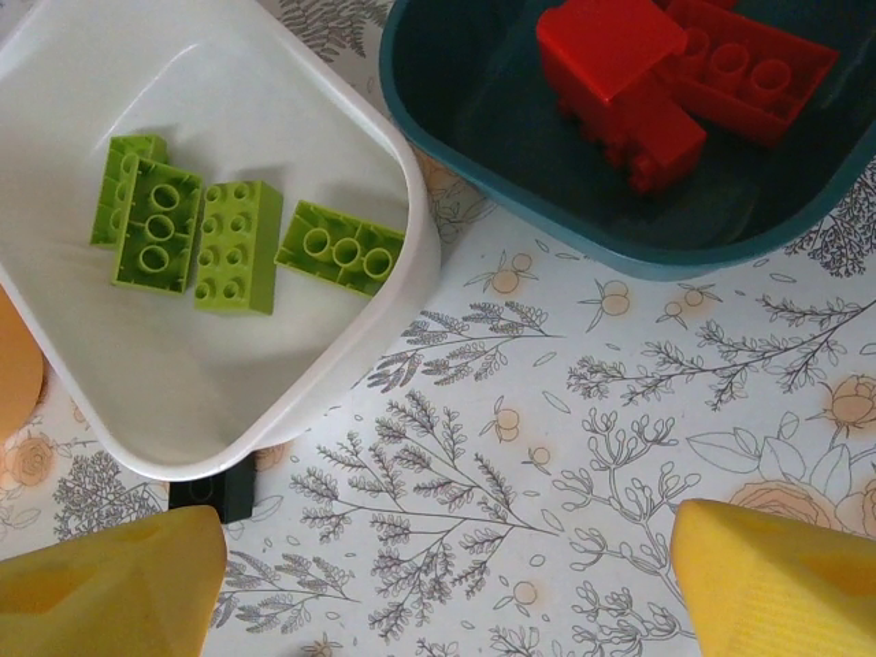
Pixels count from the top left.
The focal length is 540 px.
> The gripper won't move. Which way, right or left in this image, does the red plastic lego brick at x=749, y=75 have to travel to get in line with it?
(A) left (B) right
A
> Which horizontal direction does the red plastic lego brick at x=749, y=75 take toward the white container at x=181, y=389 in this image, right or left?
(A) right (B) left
B
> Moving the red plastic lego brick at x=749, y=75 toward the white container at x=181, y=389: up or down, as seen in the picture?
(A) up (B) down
B
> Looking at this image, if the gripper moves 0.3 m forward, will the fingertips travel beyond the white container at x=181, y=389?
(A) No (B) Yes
B
